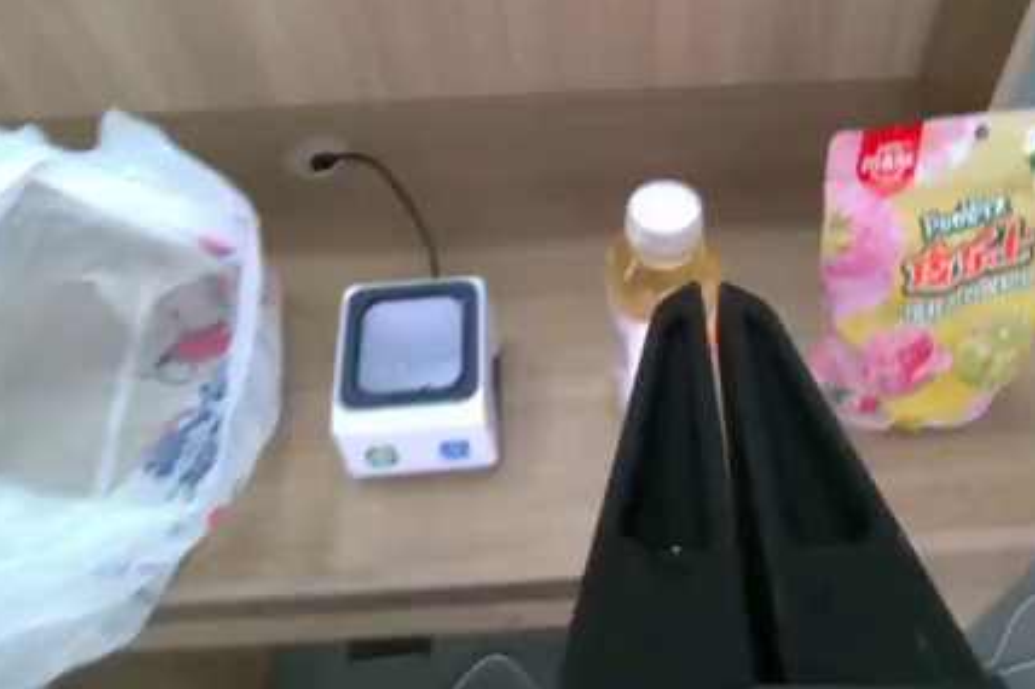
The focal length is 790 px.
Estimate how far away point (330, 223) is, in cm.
66.3
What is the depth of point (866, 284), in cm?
45.9
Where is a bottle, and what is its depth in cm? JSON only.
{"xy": [661, 257], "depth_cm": 40.6}
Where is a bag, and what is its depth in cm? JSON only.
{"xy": [76, 363], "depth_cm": 55.7}
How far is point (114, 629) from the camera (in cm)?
44.2
